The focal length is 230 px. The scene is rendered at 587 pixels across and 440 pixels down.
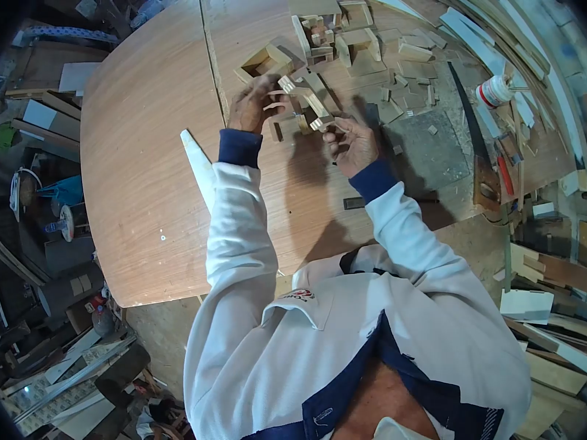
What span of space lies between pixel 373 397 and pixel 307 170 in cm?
48.2

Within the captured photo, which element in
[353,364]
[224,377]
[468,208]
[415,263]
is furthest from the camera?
[468,208]

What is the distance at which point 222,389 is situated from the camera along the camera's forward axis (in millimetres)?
165

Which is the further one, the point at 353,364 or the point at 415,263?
the point at 415,263

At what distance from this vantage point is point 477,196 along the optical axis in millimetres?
451

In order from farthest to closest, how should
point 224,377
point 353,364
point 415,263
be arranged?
point 415,263 → point 224,377 → point 353,364

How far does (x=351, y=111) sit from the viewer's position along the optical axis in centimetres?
49.6

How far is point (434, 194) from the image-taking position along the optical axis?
47.4 cm

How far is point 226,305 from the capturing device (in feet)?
0.879

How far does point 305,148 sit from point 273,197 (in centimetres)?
14.5

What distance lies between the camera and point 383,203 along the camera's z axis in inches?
13.12

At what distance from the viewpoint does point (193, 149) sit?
22.31 inches

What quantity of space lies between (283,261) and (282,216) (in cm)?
11.4

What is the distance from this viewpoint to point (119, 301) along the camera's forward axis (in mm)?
709

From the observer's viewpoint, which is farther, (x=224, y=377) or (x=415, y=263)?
(x=415, y=263)

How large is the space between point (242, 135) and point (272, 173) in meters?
0.233

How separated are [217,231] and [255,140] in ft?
0.510

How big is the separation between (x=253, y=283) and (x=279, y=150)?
346mm

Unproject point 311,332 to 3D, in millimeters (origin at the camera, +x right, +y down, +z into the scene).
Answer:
(20, 125, 228)

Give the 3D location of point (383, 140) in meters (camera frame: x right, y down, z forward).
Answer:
(0.209, -0.189, 0.477)

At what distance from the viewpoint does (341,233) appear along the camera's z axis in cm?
54.4

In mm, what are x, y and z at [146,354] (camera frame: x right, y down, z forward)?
(-1579, 1398, 1695)
